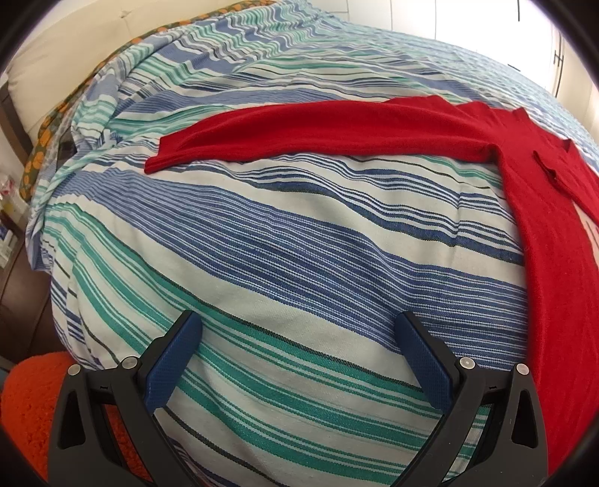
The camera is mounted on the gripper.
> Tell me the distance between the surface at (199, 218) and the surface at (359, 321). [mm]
Approximately 105 millimeters
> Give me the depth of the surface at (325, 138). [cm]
Approximately 16.9 centimeters
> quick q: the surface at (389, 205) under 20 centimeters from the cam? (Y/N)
Y
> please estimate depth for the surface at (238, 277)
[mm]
Approximately 104 millimeters
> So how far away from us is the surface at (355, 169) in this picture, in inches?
Approximately 5.8 inches
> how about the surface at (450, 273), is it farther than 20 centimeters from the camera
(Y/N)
N
